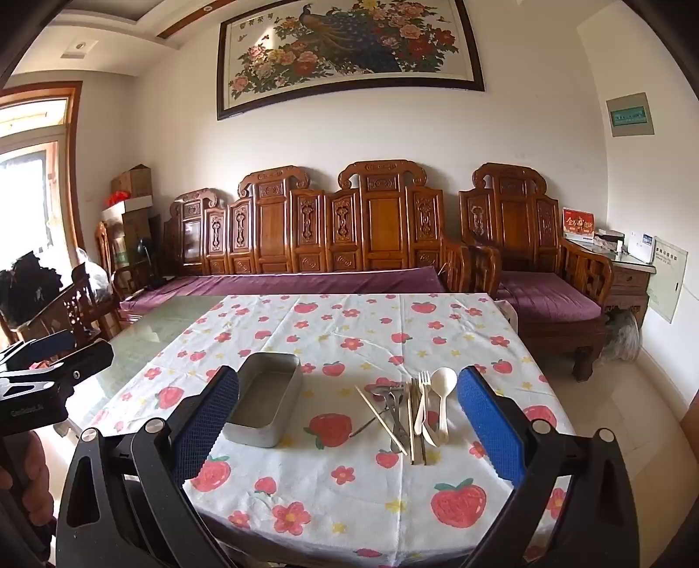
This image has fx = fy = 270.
the spot at pixel (250, 193) to the spot at pixel (361, 254) dist (metres)	0.85
the spot at pixel (255, 132) to the spot at pixel (468, 261) dist (metres)	1.55
the spot at pixel (356, 237) to the spot at pixel (399, 479) dist (metres)	1.37
the spot at pixel (250, 193) camera distance (metres)	1.62
the spot at pixel (399, 479) range from camera (metres)	0.32
the spot at pixel (361, 254) depth value (metres)	1.56
deeper object, the spot at pixel (278, 459) vs the spot at pixel (255, 132)	spot at pixel (255, 132)
